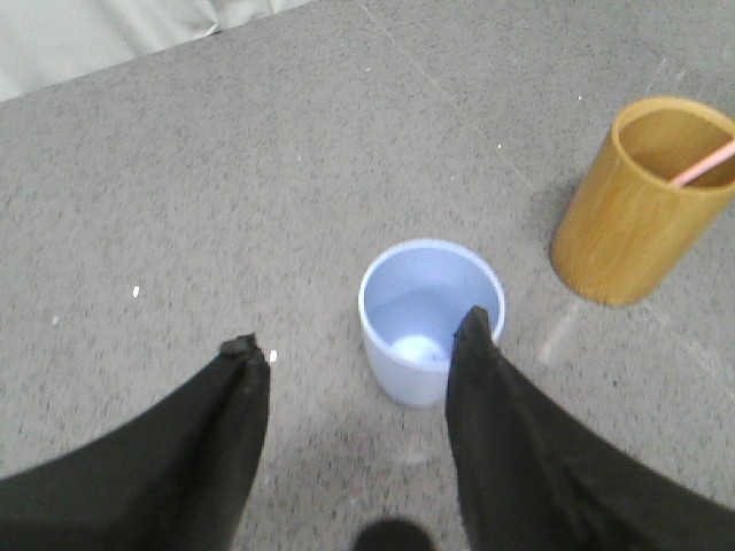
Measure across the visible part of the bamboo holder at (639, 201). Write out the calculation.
Actual span ≈ 14.8 cm
Edge pixels: (599, 302), (702, 104)
Span in pixels = √((702 − 599)² + (302 − 104)²) = 223 px
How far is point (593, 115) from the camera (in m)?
0.53
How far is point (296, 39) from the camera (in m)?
0.59
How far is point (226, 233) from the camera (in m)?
0.46
